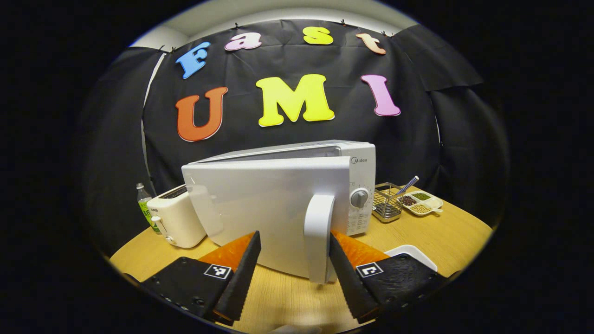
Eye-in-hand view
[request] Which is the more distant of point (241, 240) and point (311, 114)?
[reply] point (311, 114)
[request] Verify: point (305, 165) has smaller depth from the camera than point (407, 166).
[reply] yes
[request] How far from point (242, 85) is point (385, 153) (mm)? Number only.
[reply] 787
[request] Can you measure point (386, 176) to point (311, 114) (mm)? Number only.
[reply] 507
